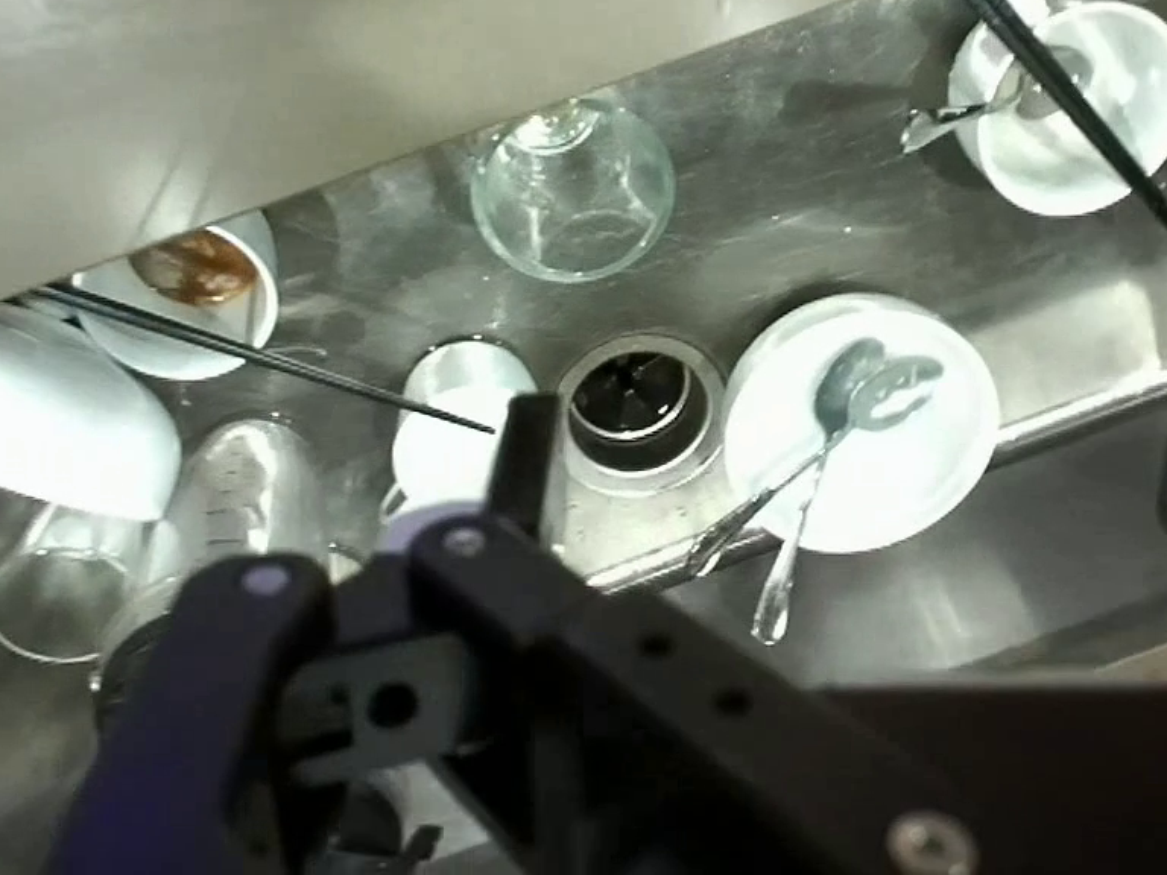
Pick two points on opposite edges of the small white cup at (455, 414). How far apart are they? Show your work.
Real size ≈ 10.2 cm
Opposite edges: (412, 506), (489, 344)
Apparent size = √((489 − 412)² + (506 − 344)²) = 179 px
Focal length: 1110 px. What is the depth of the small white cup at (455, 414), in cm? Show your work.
Distance = focal length × real size ÷ apparent size = 1110 × 10.2 ÷ 179 = 63.3 cm
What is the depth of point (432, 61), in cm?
37.3
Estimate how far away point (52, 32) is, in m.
0.350
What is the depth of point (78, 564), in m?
0.597
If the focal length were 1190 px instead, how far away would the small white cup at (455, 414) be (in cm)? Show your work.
Distance = focal length × real size ÷ apparent size = 1190 × 10.2 ÷ 179 = 67.8 cm
